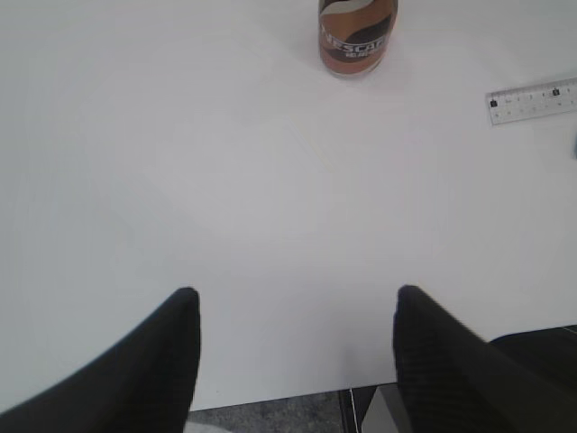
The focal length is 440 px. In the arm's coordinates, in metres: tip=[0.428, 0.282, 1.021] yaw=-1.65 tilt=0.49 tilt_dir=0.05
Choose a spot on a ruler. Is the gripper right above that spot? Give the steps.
Ruler: at (517, 104)
Going straight down, the gripper lands at: (312, 275)
Error right in the image ≈ 0.175 m
Error up in the image ≈ 0.148 m
Image right, in the arm's axes = (cos(yaw), sin(yaw)) = (cos(-1.65), sin(-1.65)) = (-0.079, -0.997)
Image up, in the arm's axes = (-sin(yaw), cos(yaw)) = (0.997, -0.079)
Move = error right · image right + error up · image up = 0.175 · (-0.079, -0.997) + 0.148 · (0.997, -0.079) = (0.134, -0.186) m
New position = tip + move = (0.428, 0.282) + (0.134, -0.186) = (0.562, 0.096) m
Distance to move = √(0.134² + (-0.186)²) = 0.229 m
Lined up (within 0.02 m)? 0.229 ≥ 0.02, so no
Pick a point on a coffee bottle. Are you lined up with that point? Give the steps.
Coffee bottle: at (355, 27)
Going straight down, the gripper lands at: (312, 275)
Error right in the image ≈ 0.030 m
Error up in the image ≈ 0.175 m
Image right, in the arm's axes = (cos(yaw), sin(yaw)) = (cos(-1.65), sin(-1.65)) = (-0.079, -0.997)
Image up, in the arm's axes = (-sin(yaw), cos(yaw)) = (0.997, -0.079)
Move = error right · image right + error up · image up = 0.030 · (-0.079, -0.997) + 0.175 · (0.997, -0.079) = (0.172, -0.044) m
New position = tip + move = (0.428, 0.282) + (0.172, -0.044) = (0.600, 0.238) m
Distance to move = √(0.172² + (-0.044)²) = 0.178 m
Lined up (within 0.02 m)? 0.178 ≥ 0.02, so no
